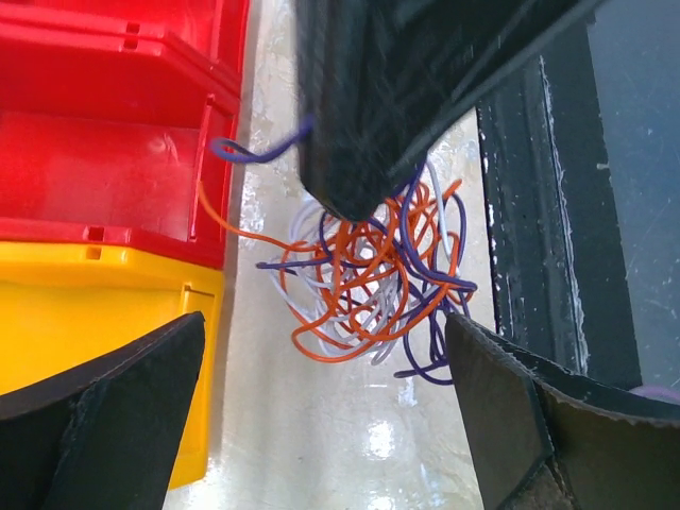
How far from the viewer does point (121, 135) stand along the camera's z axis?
0.974ft

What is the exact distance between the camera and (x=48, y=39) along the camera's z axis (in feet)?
0.741

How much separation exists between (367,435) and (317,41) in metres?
0.260

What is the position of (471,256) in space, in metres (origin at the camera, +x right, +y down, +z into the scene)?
(0.096, -0.001, 0.319)

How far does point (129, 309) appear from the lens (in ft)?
0.893

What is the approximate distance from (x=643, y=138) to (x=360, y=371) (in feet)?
1.043

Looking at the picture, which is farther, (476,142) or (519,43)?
(476,142)

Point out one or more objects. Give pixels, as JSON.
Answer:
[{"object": "cables", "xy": [372, 266]}]

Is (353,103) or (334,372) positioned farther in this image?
(334,372)

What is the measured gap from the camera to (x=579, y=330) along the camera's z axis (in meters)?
0.311

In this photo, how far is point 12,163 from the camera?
0.921 ft

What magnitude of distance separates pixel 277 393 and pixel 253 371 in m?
0.022

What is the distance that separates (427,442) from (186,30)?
0.360 m

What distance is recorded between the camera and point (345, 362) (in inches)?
11.31

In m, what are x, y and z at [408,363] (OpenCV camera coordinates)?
(0.044, 0.075, 0.293)

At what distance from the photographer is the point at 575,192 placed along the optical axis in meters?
0.337

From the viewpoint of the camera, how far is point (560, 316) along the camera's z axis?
1.026ft

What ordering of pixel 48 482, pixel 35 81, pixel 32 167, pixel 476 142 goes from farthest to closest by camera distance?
pixel 476 142
pixel 32 167
pixel 35 81
pixel 48 482
